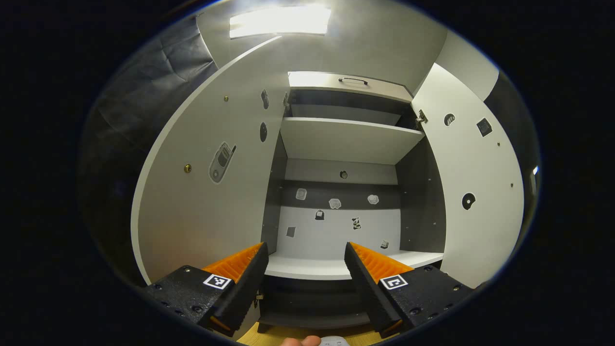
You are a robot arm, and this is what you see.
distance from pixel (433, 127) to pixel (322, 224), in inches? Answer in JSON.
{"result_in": 21}
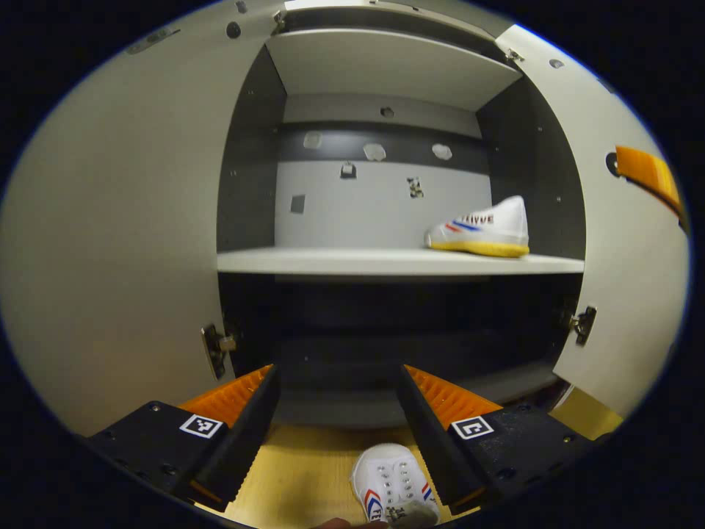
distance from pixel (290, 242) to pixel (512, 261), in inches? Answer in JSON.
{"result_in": 16}
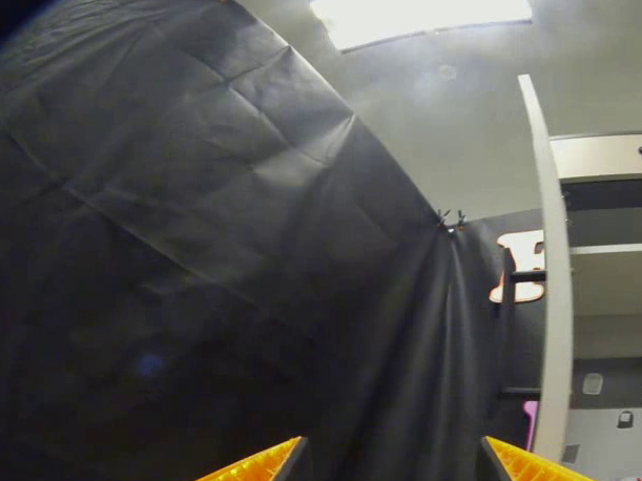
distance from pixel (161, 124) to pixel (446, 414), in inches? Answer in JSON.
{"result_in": 46}
